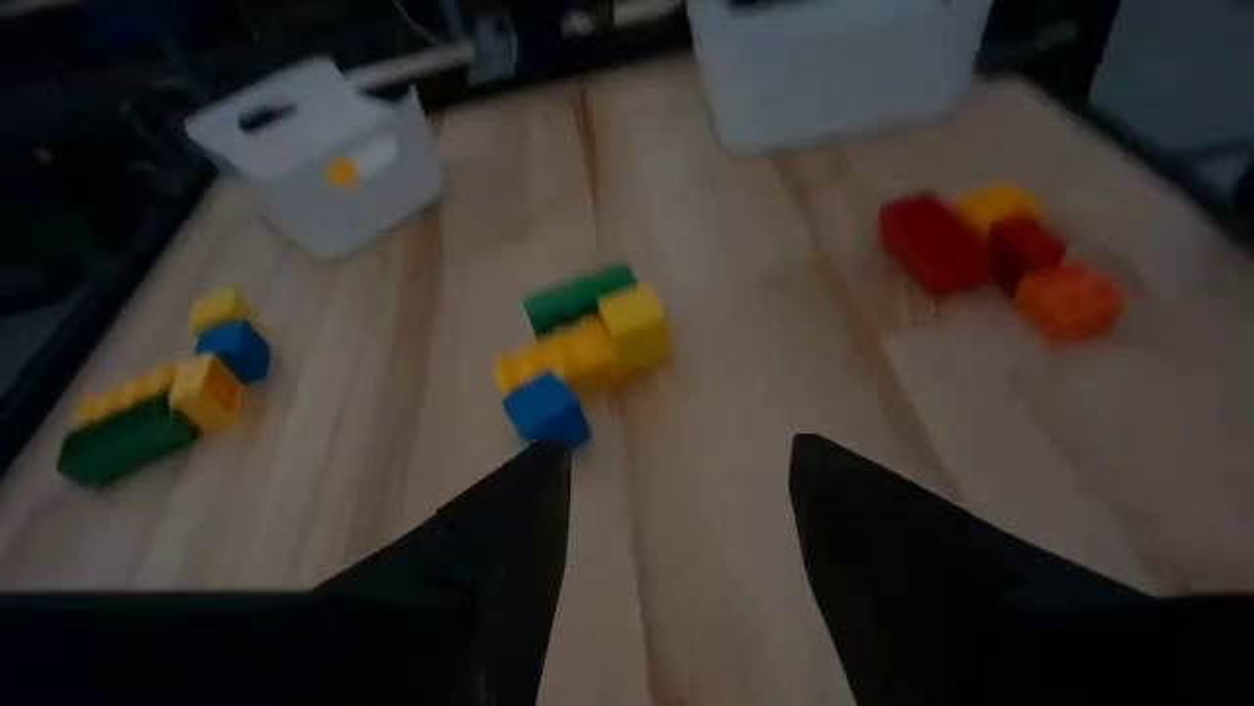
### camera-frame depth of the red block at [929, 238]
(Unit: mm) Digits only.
338

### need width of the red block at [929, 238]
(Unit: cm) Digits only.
4

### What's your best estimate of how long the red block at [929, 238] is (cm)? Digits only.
7

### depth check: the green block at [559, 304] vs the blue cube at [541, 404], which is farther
green block

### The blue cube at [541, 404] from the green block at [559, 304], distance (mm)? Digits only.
69

